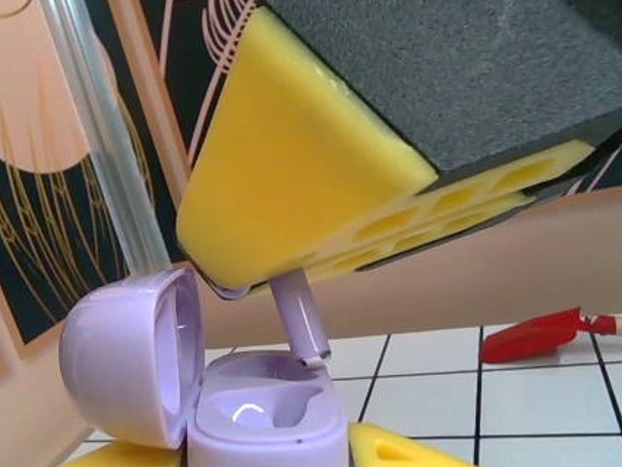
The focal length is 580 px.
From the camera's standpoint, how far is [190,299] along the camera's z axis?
92 mm

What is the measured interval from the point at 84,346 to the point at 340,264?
57 mm

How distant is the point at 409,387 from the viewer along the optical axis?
553mm

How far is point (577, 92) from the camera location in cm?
7.7

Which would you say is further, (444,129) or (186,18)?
(186,18)

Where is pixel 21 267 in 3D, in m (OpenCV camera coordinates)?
(-0.315, 0.037, 0.604)

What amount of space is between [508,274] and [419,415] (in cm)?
23.6

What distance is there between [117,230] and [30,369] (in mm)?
238

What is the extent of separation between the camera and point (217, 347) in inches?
32.17

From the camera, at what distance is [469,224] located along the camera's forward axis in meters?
0.123

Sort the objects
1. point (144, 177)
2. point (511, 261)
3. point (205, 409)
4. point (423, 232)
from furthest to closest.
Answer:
point (144, 177), point (511, 261), point (423, 232), point (205, 409)

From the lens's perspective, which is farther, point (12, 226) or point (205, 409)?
point (12, 226)

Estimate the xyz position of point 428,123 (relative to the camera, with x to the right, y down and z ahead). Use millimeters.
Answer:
(15, -14, 76)

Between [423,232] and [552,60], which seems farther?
[423,232]

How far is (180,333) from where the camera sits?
8.4 centimetres

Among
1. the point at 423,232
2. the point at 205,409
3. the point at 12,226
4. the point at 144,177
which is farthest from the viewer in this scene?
the point at 144,177

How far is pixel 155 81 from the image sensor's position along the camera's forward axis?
28.50 inches

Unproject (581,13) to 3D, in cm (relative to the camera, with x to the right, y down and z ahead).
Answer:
(3.6, -2.9, 8.0)

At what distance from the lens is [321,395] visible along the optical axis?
0.079 m

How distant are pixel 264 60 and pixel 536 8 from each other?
0.120ft

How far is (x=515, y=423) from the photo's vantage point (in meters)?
0.465

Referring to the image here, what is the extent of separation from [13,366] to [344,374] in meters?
0.345

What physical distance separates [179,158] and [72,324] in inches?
27.67
